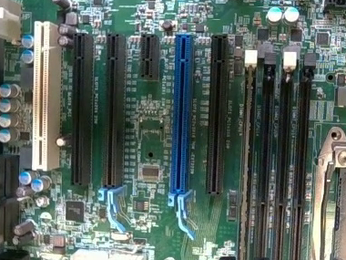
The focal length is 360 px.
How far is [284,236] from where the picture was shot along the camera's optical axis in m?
0.20

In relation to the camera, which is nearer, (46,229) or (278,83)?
(278,83)

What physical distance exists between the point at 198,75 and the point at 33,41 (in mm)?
101

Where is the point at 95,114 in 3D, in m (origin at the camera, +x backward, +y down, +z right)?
(-0.227, -0.009, -0.047)

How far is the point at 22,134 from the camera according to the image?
0.24 metres

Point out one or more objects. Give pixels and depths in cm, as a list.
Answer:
- ram (247,184): 20.6 cm

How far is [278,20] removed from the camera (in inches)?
7.61

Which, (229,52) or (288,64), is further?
(229,52)

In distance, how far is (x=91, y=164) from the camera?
0.23 m

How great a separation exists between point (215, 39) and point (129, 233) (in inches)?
5.03

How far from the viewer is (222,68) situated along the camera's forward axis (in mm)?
201

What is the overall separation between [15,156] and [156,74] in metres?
0.10

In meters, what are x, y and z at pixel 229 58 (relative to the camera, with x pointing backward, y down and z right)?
(-0.208, -0.042, 0.033)

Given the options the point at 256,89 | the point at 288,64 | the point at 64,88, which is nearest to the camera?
the point at 288,64

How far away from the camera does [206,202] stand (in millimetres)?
214

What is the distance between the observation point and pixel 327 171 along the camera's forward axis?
19.5 cm

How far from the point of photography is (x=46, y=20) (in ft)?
0.76
